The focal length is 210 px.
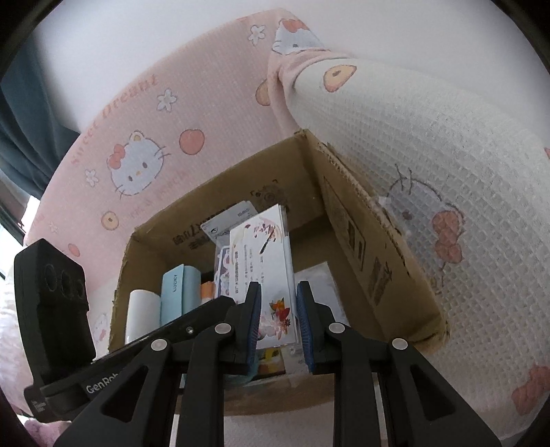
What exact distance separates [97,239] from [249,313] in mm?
641

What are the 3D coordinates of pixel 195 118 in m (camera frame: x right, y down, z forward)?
(-0.176, -0.250, 0.391)

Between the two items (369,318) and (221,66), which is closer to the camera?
(369,318)

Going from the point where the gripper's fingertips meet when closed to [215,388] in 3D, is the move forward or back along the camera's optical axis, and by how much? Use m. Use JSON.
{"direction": "back", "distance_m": 0.083}

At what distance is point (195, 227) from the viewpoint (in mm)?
250

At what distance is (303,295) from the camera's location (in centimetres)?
10.3

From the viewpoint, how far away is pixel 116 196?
427mm

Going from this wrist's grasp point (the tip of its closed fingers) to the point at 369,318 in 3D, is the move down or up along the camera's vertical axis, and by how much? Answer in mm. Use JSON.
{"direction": "down", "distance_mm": 67}

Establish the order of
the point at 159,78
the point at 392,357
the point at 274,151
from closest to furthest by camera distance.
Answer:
the point at 392,357
the point at 274,151
the point at 159,78

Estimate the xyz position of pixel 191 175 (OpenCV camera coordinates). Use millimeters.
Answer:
(-195, -134, 452)

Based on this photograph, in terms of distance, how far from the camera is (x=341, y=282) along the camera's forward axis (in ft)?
0.89

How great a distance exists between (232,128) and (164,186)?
21.2cm

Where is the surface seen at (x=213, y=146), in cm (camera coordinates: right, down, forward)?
(-13.8, -19.2, 43.3)

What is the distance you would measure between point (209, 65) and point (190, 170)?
9.86 inches

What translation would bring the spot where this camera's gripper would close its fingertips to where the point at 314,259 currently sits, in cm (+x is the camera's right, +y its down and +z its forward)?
(5.7, 0.3, 18.2)

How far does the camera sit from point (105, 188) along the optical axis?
0.41m

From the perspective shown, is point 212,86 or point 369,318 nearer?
point 369,318

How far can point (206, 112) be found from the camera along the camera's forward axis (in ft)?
1.28

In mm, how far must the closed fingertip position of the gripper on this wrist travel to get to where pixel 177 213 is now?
168

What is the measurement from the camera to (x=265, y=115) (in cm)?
41.4

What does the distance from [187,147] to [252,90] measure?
19.3cm

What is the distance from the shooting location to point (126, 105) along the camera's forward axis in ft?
1.06

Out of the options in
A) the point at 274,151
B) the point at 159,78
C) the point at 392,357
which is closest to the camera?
the point at 392,357

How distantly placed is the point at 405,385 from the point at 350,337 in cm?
3.1

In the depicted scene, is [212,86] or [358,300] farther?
[212,86]

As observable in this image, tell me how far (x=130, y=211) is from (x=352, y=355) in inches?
22.59

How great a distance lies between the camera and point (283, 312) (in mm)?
114
